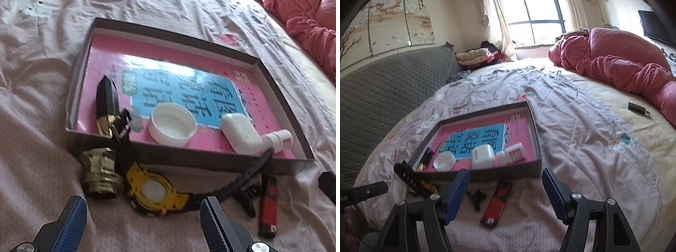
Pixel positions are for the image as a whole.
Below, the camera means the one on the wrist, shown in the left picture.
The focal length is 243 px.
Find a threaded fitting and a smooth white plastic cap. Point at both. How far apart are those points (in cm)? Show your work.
Threaded fitting: pixel (100, 173), depth ≈ 19.1 cm
Smooth white plastic cap: pixel (171, 124), depth ≈ 25.0 cm
Gap in the image plane ≈ 7.6 cm
Depth gap = 25.0 − 19.1 = 5.9 cm
Distance = √(gap in the image plane² + depth gap²) = √(7.6² + 5.9²) = 9.6 cm
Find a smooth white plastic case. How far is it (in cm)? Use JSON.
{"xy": [241, 133], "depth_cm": 26.3}
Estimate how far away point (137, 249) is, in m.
0.183
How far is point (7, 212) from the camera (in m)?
0.165
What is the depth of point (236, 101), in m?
0.338
